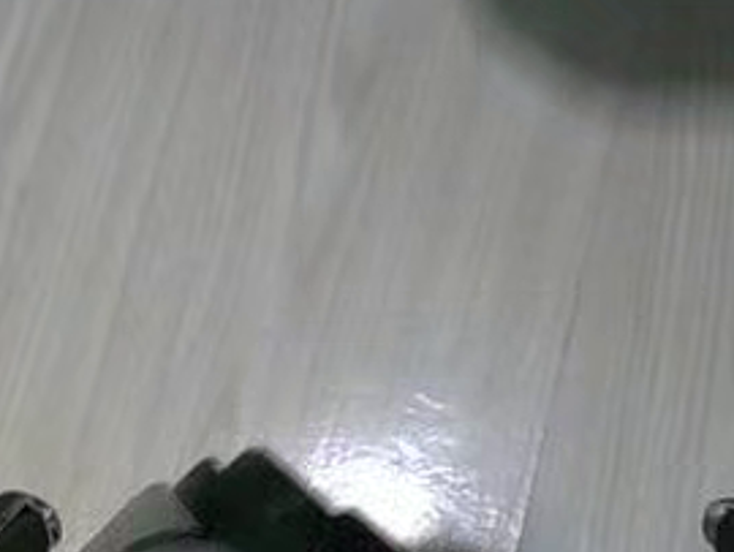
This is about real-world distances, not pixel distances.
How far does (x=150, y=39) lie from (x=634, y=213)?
217 mm

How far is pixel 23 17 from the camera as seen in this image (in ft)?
1.58

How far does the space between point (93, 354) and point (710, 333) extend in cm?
25.3

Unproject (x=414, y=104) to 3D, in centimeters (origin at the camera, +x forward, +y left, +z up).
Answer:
(47.8, -1.9, 7.1)

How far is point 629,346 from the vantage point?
45.4 cm

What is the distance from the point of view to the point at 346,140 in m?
0.47

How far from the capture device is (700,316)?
45.9cm

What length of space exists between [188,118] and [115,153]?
34 mm

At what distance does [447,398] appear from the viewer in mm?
447

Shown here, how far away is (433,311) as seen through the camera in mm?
455

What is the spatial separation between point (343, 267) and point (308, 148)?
5.3cm

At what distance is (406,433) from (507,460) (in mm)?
42

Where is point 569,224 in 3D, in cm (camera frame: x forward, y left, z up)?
(46.7, -8.3, 2.1)

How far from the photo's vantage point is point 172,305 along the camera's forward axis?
45.3 cm

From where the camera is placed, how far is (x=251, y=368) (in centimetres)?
44.7

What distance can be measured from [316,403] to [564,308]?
108 millimetres

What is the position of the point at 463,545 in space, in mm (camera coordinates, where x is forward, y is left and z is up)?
(432, -38, -107)

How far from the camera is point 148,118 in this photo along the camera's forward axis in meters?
0.47
